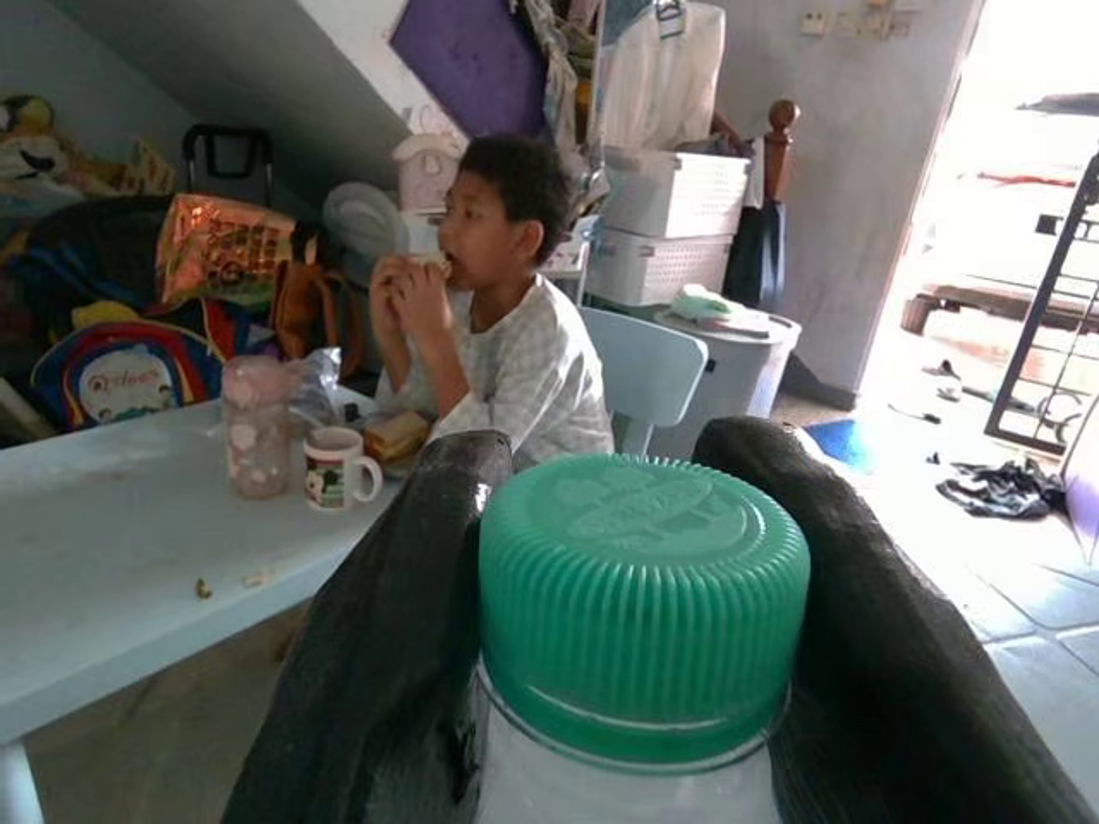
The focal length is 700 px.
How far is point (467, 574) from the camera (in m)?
0.07
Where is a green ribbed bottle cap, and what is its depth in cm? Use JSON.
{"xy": [643, 582], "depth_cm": 6.1}
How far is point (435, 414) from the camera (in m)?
1.19
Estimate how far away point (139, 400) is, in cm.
127.1
